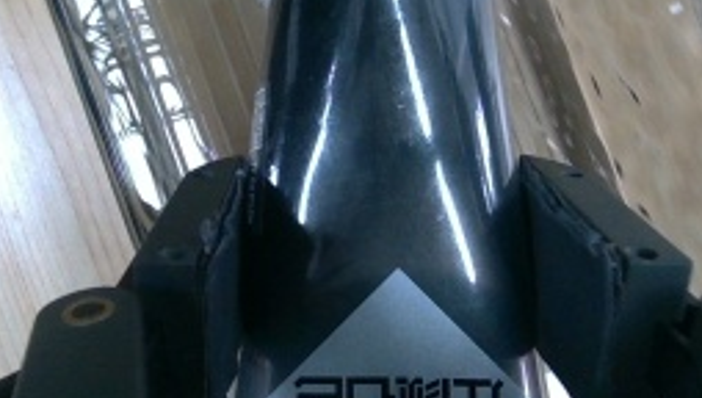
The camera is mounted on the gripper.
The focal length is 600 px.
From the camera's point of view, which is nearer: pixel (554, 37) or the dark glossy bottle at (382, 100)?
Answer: The dark glossy bottle at (382, 100).
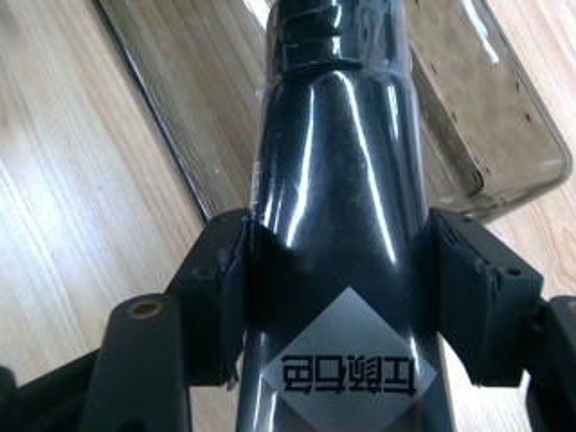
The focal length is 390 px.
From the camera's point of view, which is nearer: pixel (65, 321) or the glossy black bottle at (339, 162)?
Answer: The glossy black bottle at (339, 162).
